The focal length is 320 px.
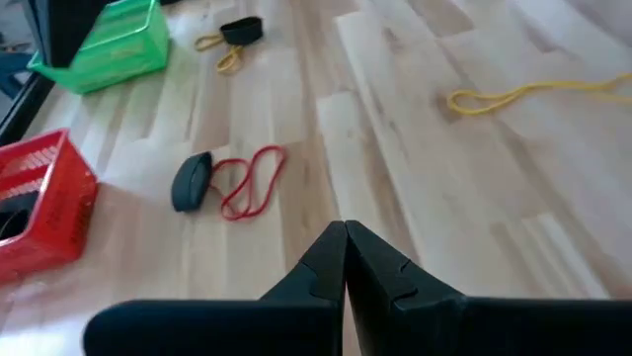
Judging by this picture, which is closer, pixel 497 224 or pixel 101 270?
pixel 497 224

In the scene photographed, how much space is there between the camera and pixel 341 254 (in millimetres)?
78

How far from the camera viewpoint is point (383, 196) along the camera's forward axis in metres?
0.233

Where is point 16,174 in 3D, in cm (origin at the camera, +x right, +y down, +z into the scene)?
(-27.7, -0.6, 29.1)

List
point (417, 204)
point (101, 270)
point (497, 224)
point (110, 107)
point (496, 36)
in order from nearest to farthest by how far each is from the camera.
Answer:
point (497, 224) < point (417, 204) < point (101, 270) < point (496, 36) < point (110, 107)

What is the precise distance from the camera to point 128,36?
0.366 meters

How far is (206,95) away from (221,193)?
0.145 metres

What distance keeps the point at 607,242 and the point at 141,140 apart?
39.2cm

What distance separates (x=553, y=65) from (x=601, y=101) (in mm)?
51

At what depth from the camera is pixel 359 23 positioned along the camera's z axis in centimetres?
37.3

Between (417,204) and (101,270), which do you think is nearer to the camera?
(417,204)

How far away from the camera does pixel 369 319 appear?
0.243 feet

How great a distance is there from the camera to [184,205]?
0.253 m

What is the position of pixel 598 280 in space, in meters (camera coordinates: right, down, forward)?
(0.154, 0.054, 0.173)

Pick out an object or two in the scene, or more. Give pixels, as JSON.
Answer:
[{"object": "red band", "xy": [251, 183]}]

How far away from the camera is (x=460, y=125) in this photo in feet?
0.838

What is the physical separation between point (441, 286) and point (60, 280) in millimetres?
303

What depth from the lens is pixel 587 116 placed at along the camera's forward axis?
0.234 metres
